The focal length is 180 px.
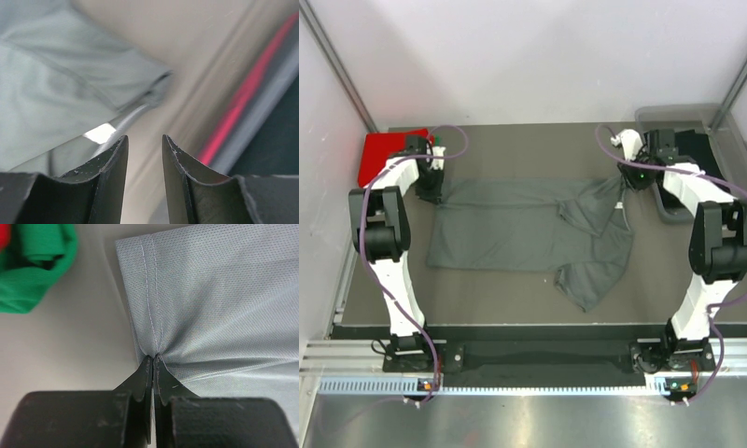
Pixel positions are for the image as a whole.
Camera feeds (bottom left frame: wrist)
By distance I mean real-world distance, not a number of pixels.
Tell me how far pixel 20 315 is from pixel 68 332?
0.110ft

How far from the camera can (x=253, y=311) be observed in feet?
0.422

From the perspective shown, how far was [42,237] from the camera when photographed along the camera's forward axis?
3.20 inches

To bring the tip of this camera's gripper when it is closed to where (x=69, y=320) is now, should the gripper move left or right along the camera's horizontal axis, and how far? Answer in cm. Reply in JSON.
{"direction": "left", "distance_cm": 6.0}

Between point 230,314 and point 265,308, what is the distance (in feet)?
0.084

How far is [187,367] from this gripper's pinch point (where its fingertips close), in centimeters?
3.0

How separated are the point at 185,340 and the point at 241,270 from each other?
2.36 inches

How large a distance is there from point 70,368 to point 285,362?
0.588ft

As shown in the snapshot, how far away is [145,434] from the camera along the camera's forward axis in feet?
0.233

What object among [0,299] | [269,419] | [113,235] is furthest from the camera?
[113,235]

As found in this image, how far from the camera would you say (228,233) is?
10.6cm

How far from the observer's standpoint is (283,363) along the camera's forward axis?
0.493 feet

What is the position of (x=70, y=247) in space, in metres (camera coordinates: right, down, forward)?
(-0.043, -0.047, 0.096)

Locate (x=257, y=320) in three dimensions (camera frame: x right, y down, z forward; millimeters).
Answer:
(77, -12, 133)

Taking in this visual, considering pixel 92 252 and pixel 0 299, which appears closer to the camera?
pixel 0 299

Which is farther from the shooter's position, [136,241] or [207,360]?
[207,360]

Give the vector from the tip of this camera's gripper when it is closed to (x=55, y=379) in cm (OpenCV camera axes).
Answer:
(-8.5, 1.8, 0.8)

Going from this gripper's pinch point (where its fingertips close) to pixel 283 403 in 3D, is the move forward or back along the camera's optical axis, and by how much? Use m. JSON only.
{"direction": "forward", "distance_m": 0.032}

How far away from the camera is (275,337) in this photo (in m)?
0.140

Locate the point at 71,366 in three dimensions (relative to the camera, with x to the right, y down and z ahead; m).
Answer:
(-0.067, 0.025, 0.151)

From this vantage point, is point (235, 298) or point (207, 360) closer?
point (235, 298)

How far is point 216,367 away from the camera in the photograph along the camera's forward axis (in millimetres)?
152

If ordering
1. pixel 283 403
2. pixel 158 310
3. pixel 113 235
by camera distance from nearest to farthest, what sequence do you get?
pixel 113 235
pixel 158 310
pixel 283 403

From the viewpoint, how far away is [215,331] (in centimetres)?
13.5

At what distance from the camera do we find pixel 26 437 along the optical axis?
1.17 inches

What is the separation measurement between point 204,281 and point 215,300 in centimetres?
1.5

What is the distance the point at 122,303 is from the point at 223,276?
0.229 ft
